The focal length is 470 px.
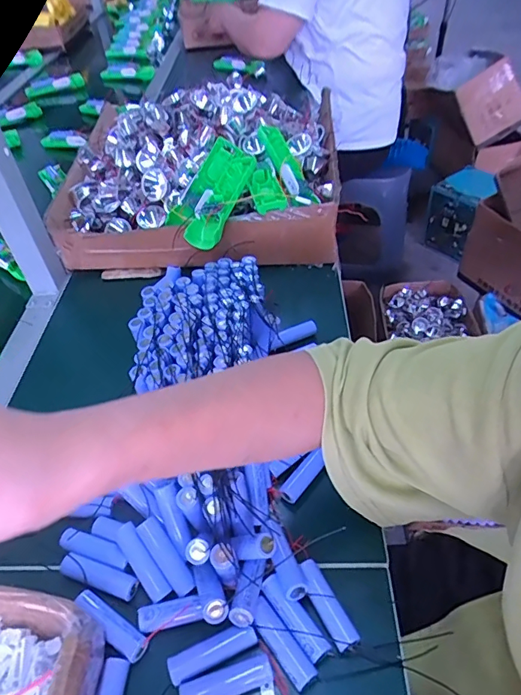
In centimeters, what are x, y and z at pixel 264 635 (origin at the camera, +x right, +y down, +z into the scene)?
(0.3, 21.4, 35.1)

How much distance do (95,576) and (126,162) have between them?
1.931ft

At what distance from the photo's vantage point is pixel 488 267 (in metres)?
1.246

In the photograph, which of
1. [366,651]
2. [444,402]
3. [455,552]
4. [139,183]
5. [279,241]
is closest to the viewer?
[444,402]

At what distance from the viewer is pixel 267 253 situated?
0.670 m

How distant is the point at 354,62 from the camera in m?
1.093

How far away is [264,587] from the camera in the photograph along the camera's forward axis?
371mm

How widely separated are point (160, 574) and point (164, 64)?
5.051ft

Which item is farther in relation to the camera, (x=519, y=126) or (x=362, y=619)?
(x=519, y=126)

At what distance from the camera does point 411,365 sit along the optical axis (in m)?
0.286

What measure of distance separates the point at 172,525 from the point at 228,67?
1.213 metres

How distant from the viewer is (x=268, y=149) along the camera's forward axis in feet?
2.332

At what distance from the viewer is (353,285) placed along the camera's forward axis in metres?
1.350

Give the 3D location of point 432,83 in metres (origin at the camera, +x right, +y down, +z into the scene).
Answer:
(0.635, -0.977, 1.752)

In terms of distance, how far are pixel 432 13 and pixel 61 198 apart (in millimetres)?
2155

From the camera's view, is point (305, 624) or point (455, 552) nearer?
point (305, 624)

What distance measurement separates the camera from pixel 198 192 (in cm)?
68.2

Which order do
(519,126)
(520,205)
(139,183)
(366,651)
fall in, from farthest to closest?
1. (519,126)
2. (520,205)
3. (139,183)
4. (366,651)

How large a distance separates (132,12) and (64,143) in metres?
1.199

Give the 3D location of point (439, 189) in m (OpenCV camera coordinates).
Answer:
(0.631, -0.557, 1.670)

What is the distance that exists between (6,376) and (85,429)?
456mm

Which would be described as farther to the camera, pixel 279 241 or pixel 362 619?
pixel 279 241

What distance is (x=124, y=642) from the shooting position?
1.161ft
